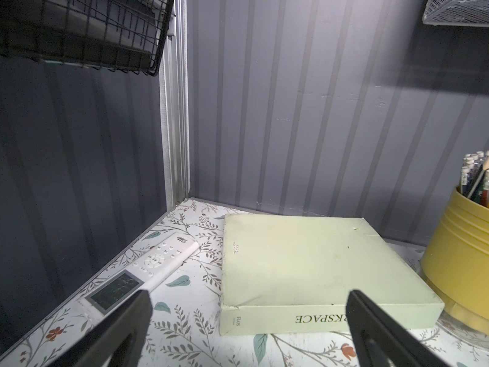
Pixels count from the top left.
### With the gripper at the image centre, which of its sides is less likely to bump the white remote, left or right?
right

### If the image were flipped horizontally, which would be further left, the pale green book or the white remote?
the pale green book

